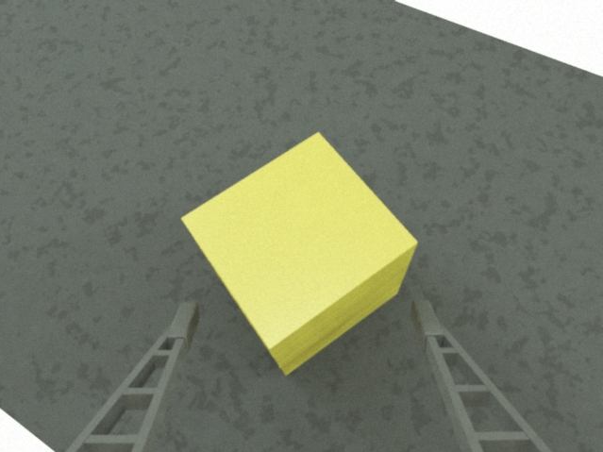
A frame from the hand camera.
Input: What is the true 3D distance from the surface at x=402, y=305 to the block at x=303, y=249?
A) 3 cm
B) 4 cm
C) 10 cm
D) 6 cm
Output: D) 6 cm
Input: From the viewpoint of this shot, is the block at x=303, y=249 under 30 cm away?
A) No
B) Yes
Output: B) Yes
Input: distance from camera to the surface at x=137, y=314?
A) 20 cm
B) 10 cm
C) 5 cm
Output: A) 20 cm
